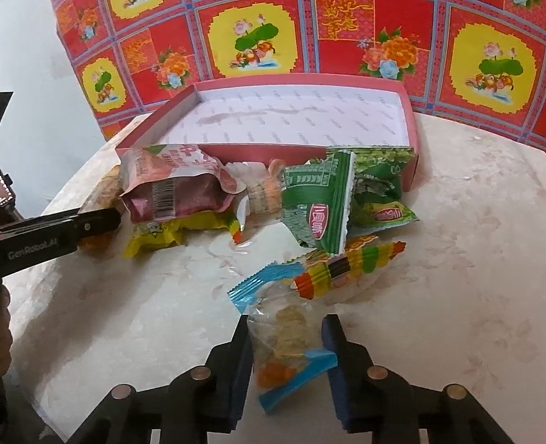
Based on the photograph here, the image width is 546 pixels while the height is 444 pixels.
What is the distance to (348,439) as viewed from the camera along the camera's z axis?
0.085 m

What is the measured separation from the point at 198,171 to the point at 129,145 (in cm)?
17.6

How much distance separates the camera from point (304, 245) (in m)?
0.158

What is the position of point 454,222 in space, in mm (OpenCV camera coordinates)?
(125, -3, 156)

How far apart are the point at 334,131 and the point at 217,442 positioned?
0.261 meters

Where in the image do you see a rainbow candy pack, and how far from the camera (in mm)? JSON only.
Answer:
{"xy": [351, 266], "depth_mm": 106}

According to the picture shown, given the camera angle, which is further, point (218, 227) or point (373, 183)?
point (218, 227)

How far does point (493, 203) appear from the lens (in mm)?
160

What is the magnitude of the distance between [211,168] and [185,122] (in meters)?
0.206

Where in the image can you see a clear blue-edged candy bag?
[286,345]

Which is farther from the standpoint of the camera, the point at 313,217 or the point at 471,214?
the point at 471,214

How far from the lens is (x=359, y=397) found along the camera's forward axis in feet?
0.205

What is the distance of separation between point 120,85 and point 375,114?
16.14 inches

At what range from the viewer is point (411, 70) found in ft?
0.808

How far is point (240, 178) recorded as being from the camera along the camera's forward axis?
0.176m

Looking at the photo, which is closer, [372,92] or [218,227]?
[218,227]

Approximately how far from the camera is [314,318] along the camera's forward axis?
0.349 ft

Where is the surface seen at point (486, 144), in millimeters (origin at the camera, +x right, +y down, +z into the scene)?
(230, -94, 216)

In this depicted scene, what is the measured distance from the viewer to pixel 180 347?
127mm
